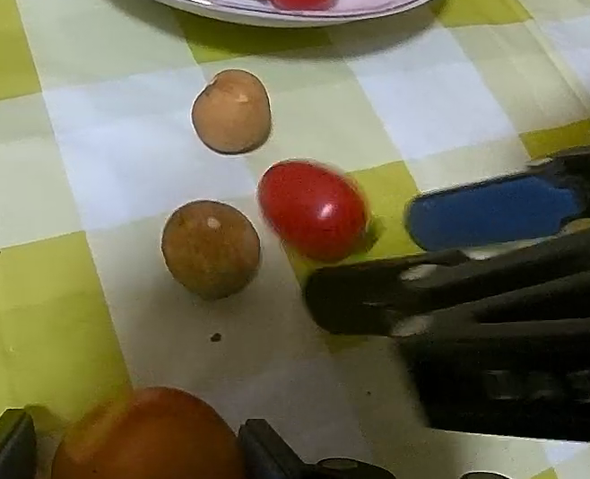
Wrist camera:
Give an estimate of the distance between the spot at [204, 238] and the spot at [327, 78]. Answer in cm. Approximately 9.8 cm
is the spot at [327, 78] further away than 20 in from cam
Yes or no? No
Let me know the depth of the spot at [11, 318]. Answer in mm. Approximately 168 mm
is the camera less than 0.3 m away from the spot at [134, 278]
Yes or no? Yes
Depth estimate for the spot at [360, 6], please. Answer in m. Approximately 0.252 m
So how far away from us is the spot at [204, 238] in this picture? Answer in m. Approximately 0.173 m
